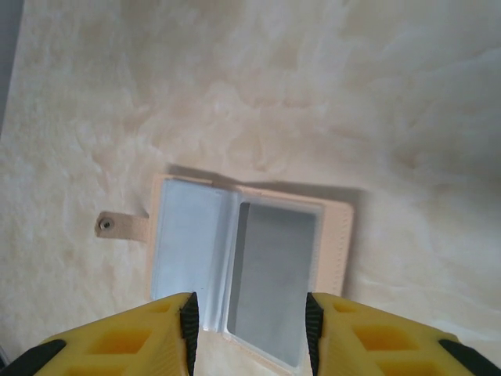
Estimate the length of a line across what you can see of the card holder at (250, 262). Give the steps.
Actual span ~ 10.1 cm
Opposite edges: (206, 330), (231, 184)
Span in the image = sqrt((231 - 206)**2 + (330 - 184)**2) = 148 px
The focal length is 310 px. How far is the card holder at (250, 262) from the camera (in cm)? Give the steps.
Distance = focal length * actual span / span in the image = 310 * 10.1 / 148 = 21.2 cm
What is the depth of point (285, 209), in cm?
18.9
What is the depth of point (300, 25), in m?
0.191
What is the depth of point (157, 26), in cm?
27.1
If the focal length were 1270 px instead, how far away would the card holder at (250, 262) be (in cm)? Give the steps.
Distance = focal length * actual span / span in the image = 1270 * 10.1 / 148 = 86.7 cm
